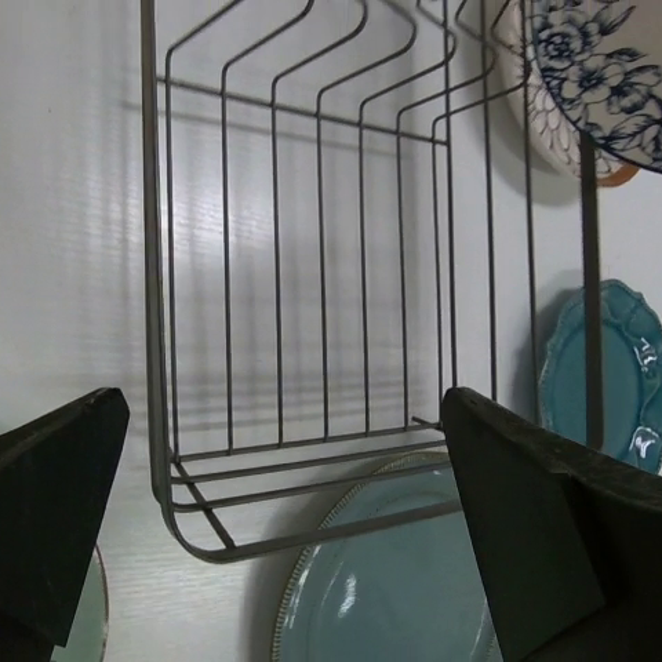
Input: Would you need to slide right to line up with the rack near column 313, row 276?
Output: yes
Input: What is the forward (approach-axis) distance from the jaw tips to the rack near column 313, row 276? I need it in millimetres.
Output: 159mm
